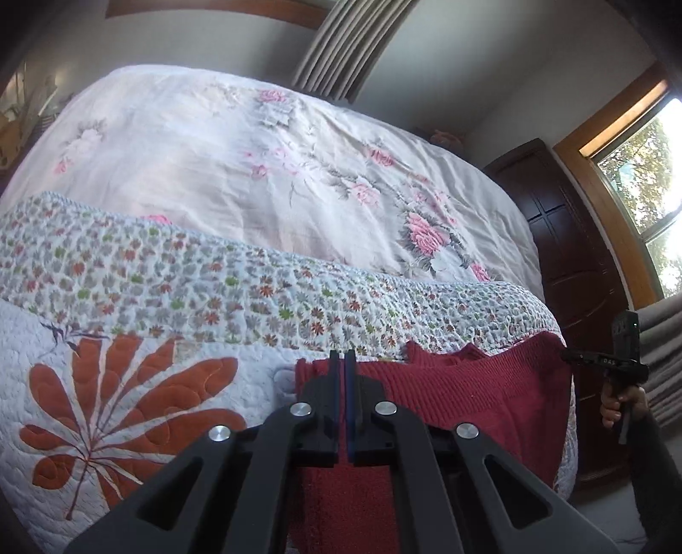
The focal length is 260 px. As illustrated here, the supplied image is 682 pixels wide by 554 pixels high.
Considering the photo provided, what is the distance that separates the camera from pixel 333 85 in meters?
1.107

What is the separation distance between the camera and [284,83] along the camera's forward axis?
1.080 m

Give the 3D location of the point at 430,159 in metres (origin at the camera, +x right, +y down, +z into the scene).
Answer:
(0.344, -0.499, 0.870)

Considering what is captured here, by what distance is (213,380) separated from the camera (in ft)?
0.523

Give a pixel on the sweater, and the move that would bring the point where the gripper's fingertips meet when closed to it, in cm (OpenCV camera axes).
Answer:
(460, 396), offset (12.4, 7.6, 10.3)

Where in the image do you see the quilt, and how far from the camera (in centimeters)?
[128, 384], 11.9 centimeters

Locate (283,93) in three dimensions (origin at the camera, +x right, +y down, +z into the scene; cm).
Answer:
(-18.6, -64.2, 66.0)

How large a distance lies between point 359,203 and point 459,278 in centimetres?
32.2

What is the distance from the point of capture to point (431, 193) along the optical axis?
2.508 feet

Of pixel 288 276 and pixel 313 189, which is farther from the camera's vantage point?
pixel 313 189

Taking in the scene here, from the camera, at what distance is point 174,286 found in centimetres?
20.7

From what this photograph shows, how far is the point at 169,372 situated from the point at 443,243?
69.4 cm

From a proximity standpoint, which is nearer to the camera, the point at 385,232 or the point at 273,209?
the point at 273,209

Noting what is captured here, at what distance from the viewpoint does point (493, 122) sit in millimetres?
1278

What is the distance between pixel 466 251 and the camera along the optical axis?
706 mm

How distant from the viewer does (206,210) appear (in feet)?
1.419

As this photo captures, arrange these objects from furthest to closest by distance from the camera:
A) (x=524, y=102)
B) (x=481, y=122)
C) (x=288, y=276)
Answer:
1. (x=481, y=122)
2. (x=524, y=102)
3. (x=288, y=276)

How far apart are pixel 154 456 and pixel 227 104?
2.624ft

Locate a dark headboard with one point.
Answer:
(567,256)

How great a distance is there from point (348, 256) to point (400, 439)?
0.474 meters
